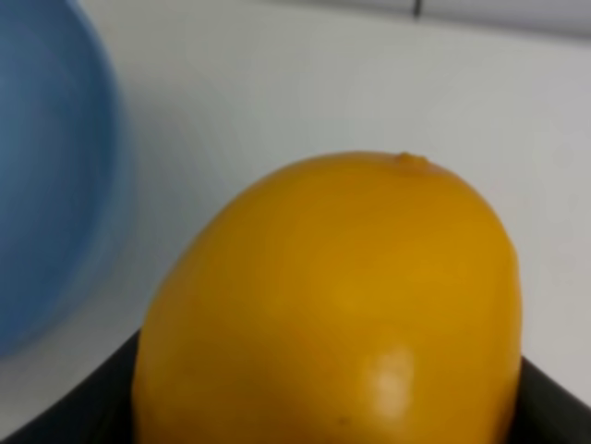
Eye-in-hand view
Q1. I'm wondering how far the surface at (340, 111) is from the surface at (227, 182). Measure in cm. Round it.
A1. 8 cm

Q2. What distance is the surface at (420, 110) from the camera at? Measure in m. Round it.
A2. 0.33 m

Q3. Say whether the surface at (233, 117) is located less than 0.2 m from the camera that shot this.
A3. no

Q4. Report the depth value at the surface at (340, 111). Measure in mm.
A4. 334 mm

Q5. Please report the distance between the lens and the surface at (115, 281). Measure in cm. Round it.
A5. 31 cm

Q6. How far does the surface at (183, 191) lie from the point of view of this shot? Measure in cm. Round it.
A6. 33 cm

